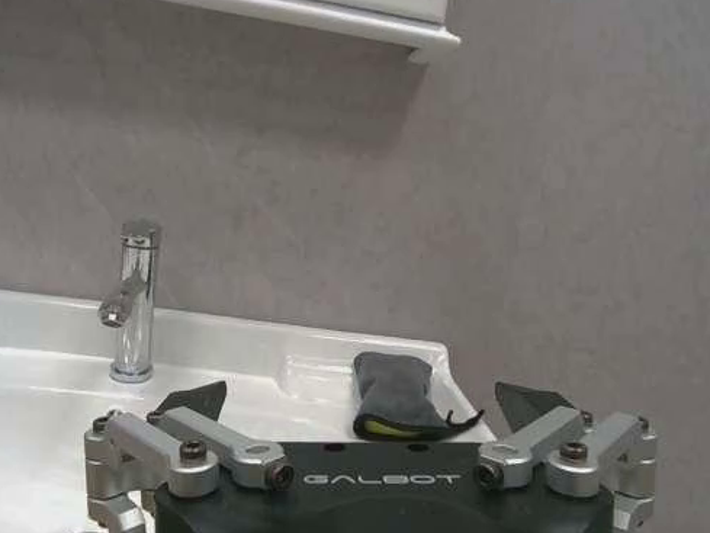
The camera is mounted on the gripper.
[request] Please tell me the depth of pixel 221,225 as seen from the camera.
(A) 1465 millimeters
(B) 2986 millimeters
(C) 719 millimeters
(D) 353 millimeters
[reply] C
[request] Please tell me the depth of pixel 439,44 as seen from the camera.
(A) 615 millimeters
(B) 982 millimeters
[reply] A
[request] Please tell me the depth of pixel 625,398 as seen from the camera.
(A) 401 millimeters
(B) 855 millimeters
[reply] B
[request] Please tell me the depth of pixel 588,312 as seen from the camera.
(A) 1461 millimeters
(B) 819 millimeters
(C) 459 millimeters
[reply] B
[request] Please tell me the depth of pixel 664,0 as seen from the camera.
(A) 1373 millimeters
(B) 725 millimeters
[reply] B
